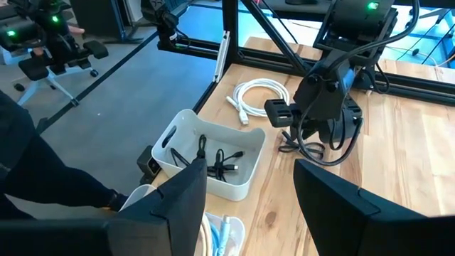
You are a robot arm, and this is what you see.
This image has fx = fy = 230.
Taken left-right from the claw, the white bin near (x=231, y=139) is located 1.2 cm left.
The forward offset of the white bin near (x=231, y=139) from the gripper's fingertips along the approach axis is 38.4 cm.
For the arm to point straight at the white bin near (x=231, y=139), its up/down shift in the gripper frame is 15.1 cm down.
